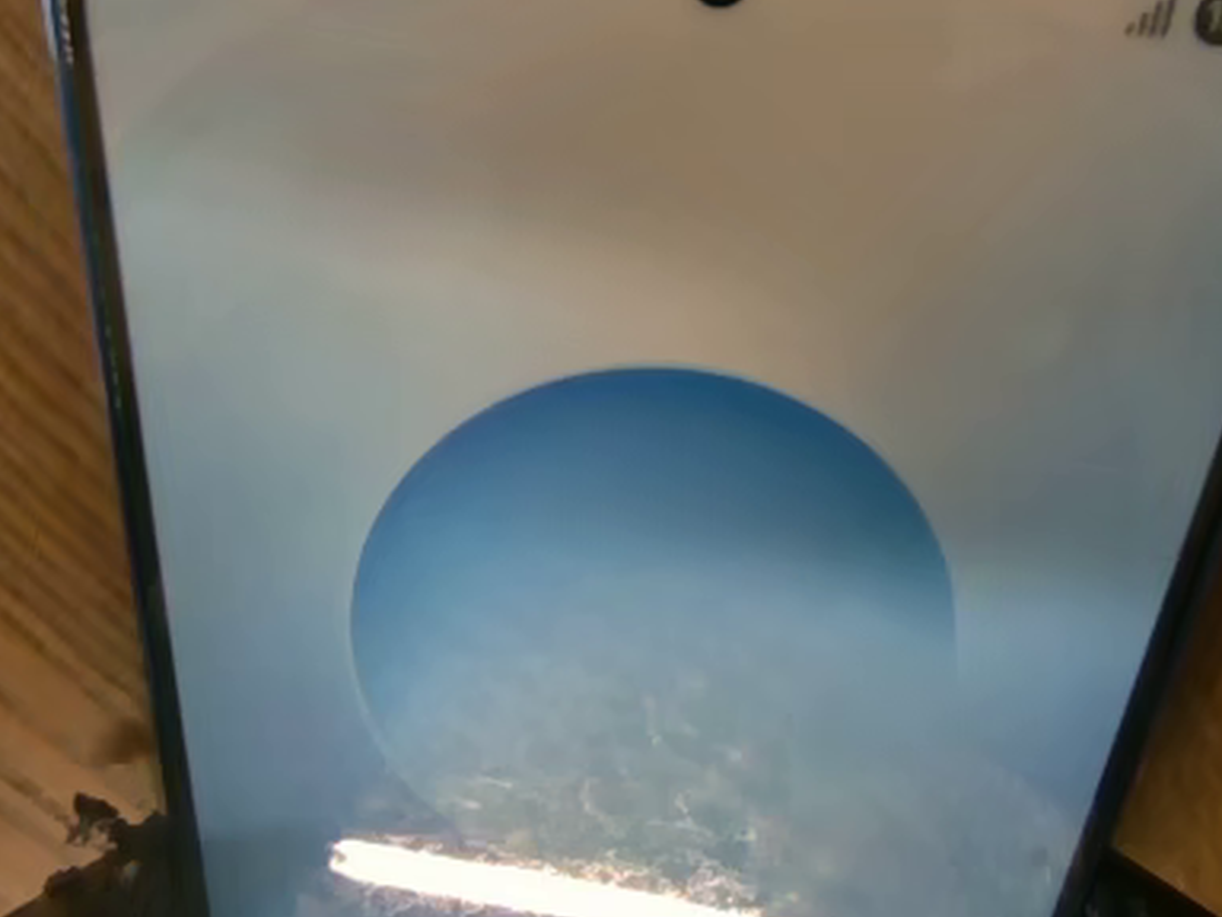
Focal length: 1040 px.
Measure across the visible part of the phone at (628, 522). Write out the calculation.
True size ≈ 7.6 cm
Edges: (128, 522), (1220, 522)
Size in the image = 1220 - 128 = 1092 px
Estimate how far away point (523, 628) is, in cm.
7.5
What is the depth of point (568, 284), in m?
0.065
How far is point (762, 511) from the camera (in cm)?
7.1
